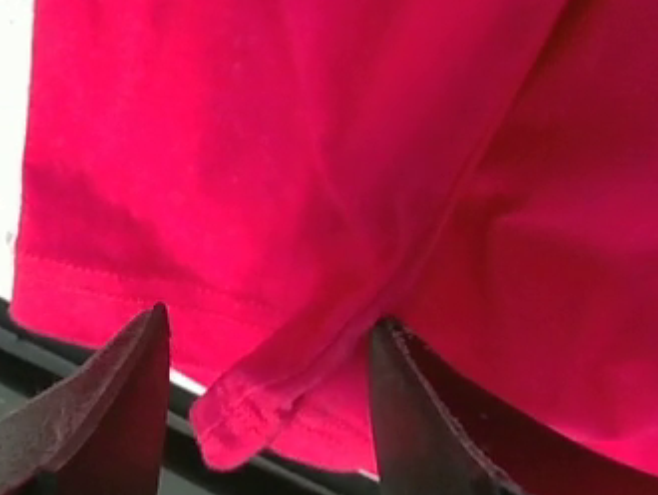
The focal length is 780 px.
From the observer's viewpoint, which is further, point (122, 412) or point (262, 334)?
point (262, 334)

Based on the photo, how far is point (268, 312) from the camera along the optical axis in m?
0.189

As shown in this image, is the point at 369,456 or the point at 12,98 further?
the point at 12,98

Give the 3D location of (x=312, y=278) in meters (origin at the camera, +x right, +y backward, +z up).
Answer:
(-0.004, -0.177, -0.007)

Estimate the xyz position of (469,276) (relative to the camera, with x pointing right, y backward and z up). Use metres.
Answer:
(0.028, -0.159, -0.006)

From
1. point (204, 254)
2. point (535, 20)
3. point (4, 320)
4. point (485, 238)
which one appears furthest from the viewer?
point (4, 320)

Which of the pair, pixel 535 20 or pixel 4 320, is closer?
pixel 535 20

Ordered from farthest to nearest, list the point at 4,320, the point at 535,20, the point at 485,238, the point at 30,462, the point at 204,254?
the point at 4,320 > the point at 204,254 > the point at 485,238 > the point at 535,20 > the point at 30,462

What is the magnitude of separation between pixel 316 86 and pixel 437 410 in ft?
0.240

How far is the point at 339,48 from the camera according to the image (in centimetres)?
14.2

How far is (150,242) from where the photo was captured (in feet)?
0.628

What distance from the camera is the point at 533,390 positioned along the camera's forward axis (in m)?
0.158

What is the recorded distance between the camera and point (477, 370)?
0.530ft

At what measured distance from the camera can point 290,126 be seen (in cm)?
16.3

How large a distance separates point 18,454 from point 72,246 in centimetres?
12.0

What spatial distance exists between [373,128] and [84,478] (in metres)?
0.087

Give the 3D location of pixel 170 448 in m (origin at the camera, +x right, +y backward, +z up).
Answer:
(-0.051, -0.250, -0.064)

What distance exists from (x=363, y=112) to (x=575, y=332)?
5.9 centimetres

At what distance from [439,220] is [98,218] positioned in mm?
89

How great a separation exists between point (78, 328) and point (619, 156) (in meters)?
0.137

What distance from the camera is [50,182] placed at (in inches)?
7.58

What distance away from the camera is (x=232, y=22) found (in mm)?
157

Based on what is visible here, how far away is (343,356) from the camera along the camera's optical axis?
0.157m
